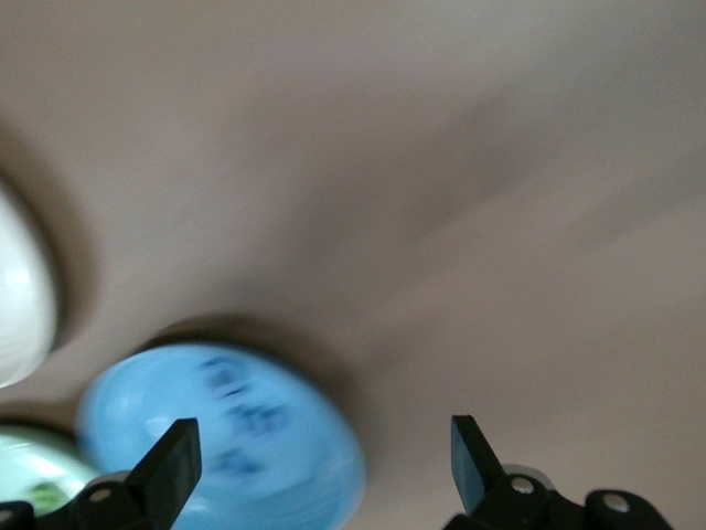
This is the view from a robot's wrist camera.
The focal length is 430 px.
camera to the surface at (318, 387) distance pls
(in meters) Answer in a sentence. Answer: It's roughly 0.298 metres from the lens.
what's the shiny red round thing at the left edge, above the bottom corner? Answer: it's white, not red
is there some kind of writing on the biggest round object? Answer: yes, there are some blurry markings that look like writing on it.
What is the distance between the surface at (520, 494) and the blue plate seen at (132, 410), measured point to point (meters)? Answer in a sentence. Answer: It comes to 0.285 metres.
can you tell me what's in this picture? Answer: a blurry view of a few shiny rounded objects in pale colours on a plain beige-grey surface, with two dark gripper fingers at the bottom.
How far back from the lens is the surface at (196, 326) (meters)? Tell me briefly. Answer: Roughly 0.292 metres from the viewpoint.
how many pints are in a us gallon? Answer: 8 pints
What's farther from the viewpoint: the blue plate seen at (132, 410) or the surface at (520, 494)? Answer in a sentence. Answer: My answer is the blue plate seen at (132, 410).
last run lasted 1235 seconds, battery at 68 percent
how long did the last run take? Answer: the last run took 1235 seconds.
